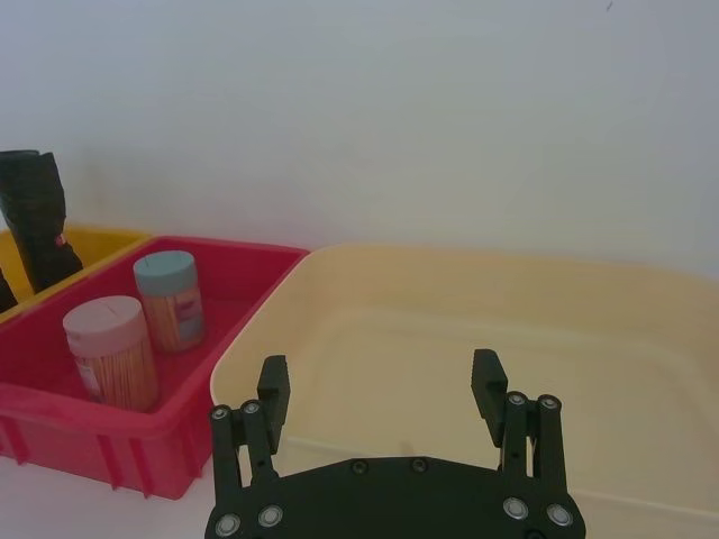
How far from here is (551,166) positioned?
0.376 meters

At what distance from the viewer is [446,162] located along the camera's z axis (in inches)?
15.54

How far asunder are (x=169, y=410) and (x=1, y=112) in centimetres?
44.4

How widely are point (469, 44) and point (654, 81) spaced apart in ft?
0.468

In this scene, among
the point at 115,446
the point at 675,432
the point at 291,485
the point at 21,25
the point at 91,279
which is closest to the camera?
the point at 291,485

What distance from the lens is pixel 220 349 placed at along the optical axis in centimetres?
29.0

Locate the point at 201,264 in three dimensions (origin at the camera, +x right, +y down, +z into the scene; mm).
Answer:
(-166, -4, 464)

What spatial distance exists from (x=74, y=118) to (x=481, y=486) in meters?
0.528

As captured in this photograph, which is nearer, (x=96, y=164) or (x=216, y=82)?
(x=216, y=82)

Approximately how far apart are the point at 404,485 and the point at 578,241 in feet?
1.159

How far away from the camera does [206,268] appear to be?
46.5 centimetres

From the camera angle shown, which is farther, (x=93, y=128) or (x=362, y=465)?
(x=93, y=128)

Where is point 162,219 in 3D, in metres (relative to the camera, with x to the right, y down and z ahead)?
(-0.218, -0.054, 0.489)

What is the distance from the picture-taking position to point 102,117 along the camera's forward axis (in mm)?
453

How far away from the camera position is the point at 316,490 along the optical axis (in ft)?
0.347

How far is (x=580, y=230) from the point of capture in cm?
39.3

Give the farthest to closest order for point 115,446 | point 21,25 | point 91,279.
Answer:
point 21,25, point 91,279, point 115,446

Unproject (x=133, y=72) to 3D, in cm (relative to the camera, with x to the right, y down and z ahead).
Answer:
(-22.0, -19.0, 42.6)

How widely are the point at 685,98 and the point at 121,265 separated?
0.497 meters

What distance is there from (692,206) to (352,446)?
0.336 metres

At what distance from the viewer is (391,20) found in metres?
0.357

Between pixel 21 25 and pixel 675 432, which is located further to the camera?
pixel 21 25

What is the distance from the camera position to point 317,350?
39.6 cm
